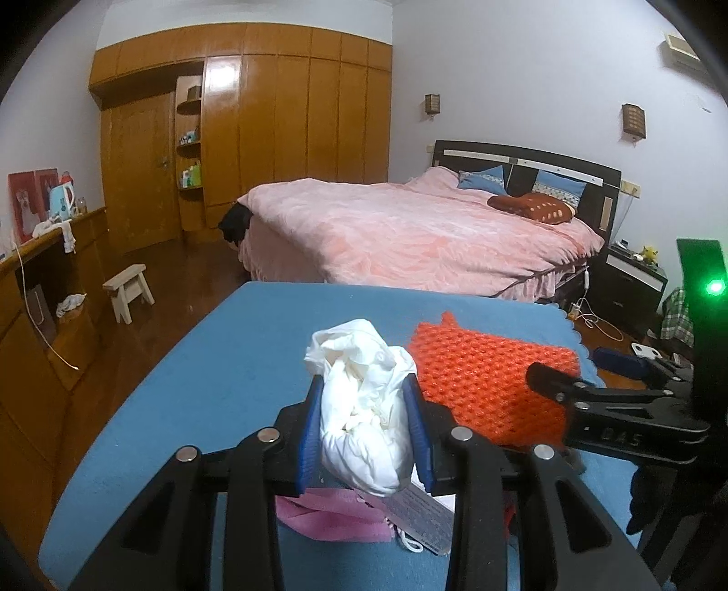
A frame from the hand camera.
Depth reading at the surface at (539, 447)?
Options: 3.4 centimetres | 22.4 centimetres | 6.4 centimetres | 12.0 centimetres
6.4 centimetres

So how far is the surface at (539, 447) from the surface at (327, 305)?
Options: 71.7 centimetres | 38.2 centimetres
38.2 centimetres

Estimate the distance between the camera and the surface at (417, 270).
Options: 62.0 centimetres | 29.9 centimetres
62.0 centimetres

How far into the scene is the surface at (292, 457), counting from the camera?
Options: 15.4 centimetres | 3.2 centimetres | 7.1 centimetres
7.1 centimetres

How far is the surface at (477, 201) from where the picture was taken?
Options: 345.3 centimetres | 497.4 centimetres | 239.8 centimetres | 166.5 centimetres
166.5 centimetres

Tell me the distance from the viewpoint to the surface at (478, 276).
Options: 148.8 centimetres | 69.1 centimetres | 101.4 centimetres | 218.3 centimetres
69.1 centimetres

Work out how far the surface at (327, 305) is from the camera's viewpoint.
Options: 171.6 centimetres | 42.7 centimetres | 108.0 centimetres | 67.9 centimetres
42.7 centimetres

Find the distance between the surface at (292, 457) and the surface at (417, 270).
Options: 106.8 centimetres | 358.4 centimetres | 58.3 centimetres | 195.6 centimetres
58.3 centimetres

